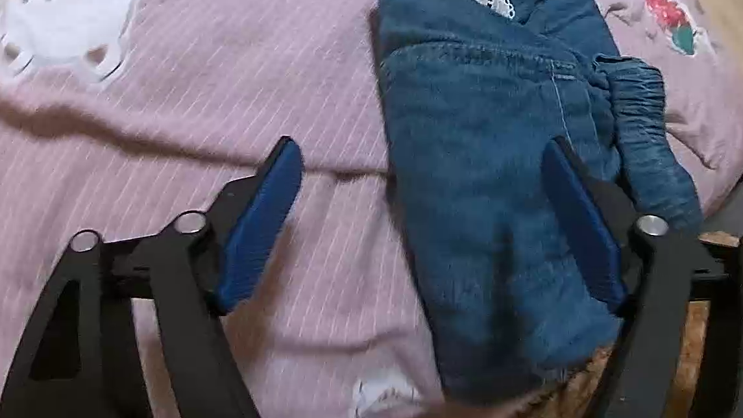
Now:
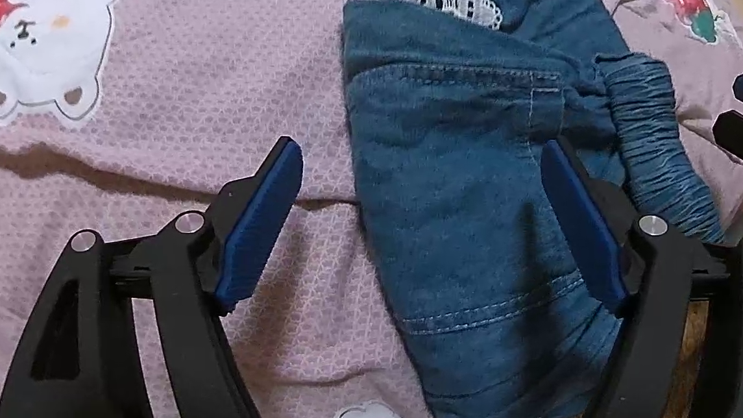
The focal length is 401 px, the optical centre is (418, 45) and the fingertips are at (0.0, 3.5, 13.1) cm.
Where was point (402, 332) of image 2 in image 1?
[424, 299]
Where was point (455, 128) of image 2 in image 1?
[491, 105]
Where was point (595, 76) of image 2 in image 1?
[597, 72]
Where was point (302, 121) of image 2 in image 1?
[333, 92]
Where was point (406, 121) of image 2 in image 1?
[447, 95]
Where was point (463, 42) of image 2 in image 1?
[492, 28]
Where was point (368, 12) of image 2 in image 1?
out of view
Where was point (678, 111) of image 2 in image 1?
[664, 113]
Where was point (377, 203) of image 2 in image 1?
[415, 173]
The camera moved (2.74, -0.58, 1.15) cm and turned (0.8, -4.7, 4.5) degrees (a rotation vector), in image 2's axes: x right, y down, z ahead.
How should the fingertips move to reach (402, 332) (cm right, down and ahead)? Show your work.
Match in image 1: (424, 299)
Lens distortion: too large to triangulate
Estimated depth ≈ 11.6 cm
Right of the camera ≈ -0.6 cm
Down from the camera ≈ 10.3 cm
Offset = (right, down, depth) - fingertips = (-0.6, 10.3, 11.6) - (0.0, 3.5, 13.1) = (-0.6, 6.8, -1.5) cm
Would the fingertips close on that exact spot? no
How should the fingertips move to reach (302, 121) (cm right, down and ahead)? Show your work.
Match in image 1: (333, 92)
Lens distortion: small
Corrected for the turn = (333, 92) rotated by (-0.8, 4.7, -4.5) degrees = (371, 102)
Disparity in x = 371 - 302 = 69 px
Pixels from centre = 371 - 418 = -47 px
Depth = (focal length * move right - pixels from centre * move ahead) / disparity = (401 * 2.74 - (-47) * 1.15) / 69 = (1098.74 - (-54.05)) / 69 = 1152.79 / 69 = 16.7 cm
Right of the camera ≈ -5.1 cm
Down from the camera ≈ 3.3 cm
Offset = (right, down, depth) - fingertips = (-5.1, 3.3, 16.7) - (0.0, 3.5, 13.1) = (-5.1, -0.2, 3.6) cm
Would the fingertips close on that exact spot? no
